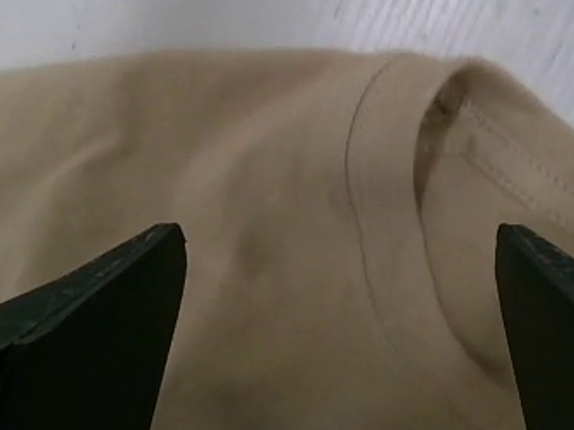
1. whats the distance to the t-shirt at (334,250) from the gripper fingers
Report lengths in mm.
28
